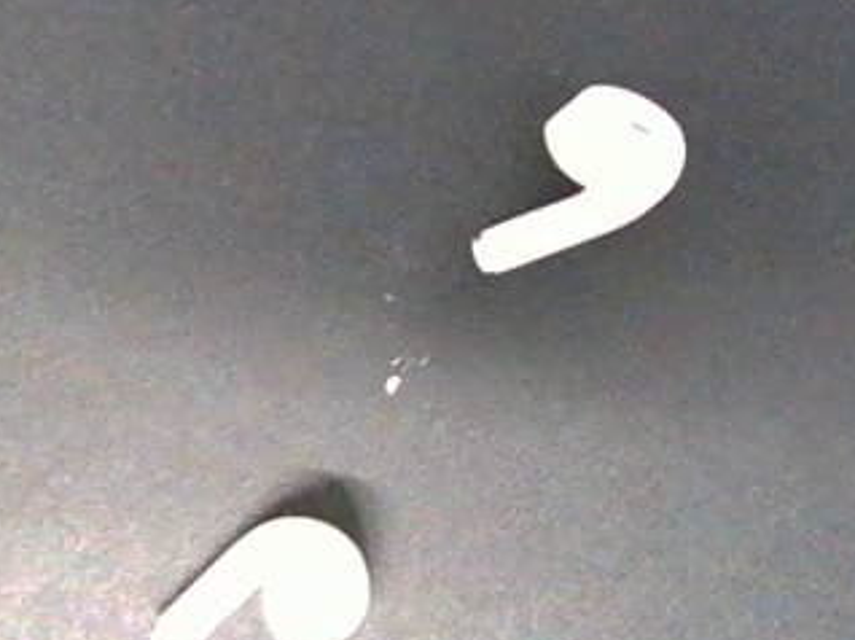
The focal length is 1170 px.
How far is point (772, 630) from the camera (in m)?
0.165
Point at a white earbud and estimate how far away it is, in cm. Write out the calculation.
Position in the image: (614, 138)
Opposite edges: (492, 272), (657, 107)
Apparent size = sqrt((657 - 492)**2 + (272 - 107)**2) = 233 px
Real size ~ 3.2 cm
Depth = focal length * real size / apparent size = 1170 * 3.2 / 233 = 16.1 cm
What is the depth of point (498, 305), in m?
0.166
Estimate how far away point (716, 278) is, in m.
0.165
